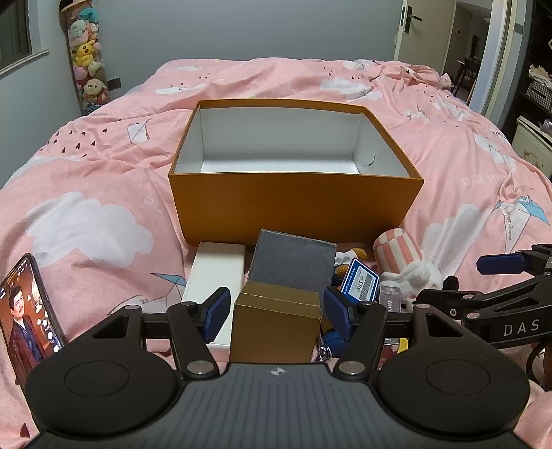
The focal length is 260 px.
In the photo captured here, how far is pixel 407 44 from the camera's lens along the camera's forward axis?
1516 mm

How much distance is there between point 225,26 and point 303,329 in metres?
2.103

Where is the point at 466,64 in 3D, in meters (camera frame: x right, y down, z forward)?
(3.311, -2.914, 2.858)

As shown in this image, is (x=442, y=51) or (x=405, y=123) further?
(x=442, y=51)

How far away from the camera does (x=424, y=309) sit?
0.289ft

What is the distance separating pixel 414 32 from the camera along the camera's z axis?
1.434m

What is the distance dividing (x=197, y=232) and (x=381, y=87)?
0.916 m

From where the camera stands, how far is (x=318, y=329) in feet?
0.533

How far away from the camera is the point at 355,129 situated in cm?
44.7

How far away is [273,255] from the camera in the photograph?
0.232 meters

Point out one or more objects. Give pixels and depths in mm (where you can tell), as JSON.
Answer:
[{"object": "grey box", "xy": [293, 262], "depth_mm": 229}, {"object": "open orange box", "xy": [293, 203], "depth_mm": 293}, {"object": "phone", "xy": [23, 311]}, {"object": "open door", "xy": [426, 37], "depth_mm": 1489}, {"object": "white box", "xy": [215, 276], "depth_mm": 281}, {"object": "pink bedspread", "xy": [86, 213], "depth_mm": 220}]

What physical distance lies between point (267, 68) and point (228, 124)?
391 millimetres

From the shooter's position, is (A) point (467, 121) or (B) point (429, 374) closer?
(B) point (429, 374)

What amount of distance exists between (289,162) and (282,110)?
0.331ft

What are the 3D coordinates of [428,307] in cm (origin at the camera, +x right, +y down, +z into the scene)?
(6.2, 3.1, 8.9)

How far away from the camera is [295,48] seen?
1.643 m

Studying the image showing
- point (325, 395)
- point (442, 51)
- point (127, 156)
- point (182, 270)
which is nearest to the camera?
point (325, 395)

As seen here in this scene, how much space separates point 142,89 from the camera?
2.401ft
